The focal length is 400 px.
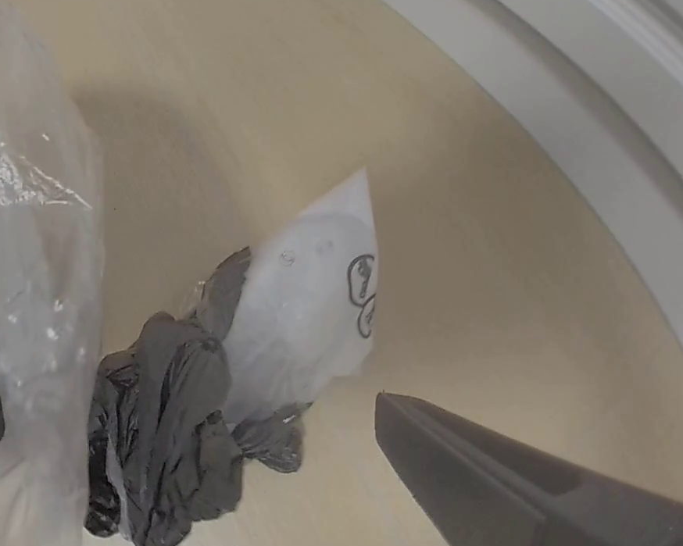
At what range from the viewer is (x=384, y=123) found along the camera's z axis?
324 millimetres

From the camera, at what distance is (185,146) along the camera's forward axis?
0.925 feet

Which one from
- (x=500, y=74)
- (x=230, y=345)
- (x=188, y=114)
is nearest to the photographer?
(x=230, y=345)

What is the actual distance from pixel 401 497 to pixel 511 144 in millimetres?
275

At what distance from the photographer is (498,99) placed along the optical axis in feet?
1.162

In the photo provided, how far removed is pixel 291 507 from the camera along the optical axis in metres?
0.214

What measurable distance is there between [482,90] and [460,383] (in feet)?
0.842

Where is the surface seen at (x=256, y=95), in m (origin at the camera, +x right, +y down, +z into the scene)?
(-0.064, -0.147, 0.313)

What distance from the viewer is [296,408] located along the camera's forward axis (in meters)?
0.195

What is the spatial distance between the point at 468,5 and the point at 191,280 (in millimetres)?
319

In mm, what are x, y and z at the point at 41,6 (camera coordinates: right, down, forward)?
(-341, -324, 324)

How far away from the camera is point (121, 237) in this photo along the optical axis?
24.5 cm

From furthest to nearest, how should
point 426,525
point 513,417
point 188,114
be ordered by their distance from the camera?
point 188,114 → point 513,417 → point 426,525

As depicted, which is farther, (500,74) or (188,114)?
(500,74)

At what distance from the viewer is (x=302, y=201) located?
0.929 feet

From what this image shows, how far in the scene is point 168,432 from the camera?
0.115 metres

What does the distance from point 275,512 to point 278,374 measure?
9.2 centimetres

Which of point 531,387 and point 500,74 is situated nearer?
point 531,387

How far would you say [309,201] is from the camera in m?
0.284

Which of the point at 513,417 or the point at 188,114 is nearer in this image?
the point at 513,417

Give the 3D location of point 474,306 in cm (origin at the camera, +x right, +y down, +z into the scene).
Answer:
(8.8, 2.3, 27.9)

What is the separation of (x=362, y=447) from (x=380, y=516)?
0.040 m

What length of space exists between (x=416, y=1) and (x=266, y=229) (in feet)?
0.924
